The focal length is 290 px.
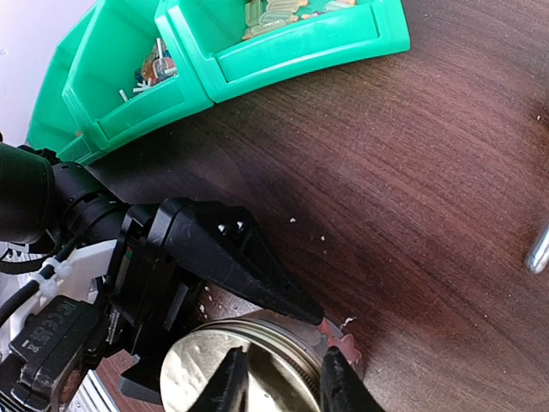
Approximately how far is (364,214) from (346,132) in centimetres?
4.9

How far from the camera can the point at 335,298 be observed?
0.502ft

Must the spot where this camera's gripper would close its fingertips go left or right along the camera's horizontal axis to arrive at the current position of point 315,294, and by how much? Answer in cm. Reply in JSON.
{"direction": "right", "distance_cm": 1.9}

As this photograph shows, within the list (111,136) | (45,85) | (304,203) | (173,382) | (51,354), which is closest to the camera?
(51,354)

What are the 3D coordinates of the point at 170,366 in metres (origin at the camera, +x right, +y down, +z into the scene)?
(-0.048, 0.072, 0.109)

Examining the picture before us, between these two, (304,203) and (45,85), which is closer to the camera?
(304,203)

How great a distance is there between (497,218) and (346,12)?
13.1 centimetres

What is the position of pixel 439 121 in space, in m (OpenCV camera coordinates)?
(0.090, -0.046, 0.142)

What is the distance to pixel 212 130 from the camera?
21.1cm

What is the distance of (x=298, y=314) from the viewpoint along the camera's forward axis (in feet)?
0.402

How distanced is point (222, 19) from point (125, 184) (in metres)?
0.171

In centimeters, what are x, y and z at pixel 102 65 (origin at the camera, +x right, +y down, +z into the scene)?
(-15.6, -12.3, 20.5)

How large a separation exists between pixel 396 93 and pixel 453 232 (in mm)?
86

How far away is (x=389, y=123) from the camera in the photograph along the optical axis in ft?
0.508

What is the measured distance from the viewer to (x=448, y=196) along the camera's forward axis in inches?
5.33

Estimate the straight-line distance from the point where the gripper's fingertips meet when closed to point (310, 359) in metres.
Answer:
0.012

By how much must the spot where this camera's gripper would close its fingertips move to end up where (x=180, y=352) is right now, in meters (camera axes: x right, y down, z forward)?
(-0.043, 0.008, 0.016)

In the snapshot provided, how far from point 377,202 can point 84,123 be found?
229 millimetres

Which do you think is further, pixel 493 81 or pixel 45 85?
pixel 45 85

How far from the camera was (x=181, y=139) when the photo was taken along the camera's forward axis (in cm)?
22.5

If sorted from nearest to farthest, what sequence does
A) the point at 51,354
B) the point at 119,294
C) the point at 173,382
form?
the point at 51,354 → the point at 173,382 → the point at 119,294

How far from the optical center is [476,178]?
12.9cm

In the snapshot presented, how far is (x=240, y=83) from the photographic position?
0.515ft

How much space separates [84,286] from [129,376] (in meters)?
0.064

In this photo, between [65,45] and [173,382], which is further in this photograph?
[65,45]

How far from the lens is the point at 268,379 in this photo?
0.299ft

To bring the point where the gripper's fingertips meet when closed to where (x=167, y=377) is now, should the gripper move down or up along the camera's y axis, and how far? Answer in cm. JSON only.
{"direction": "down", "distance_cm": 2.4}
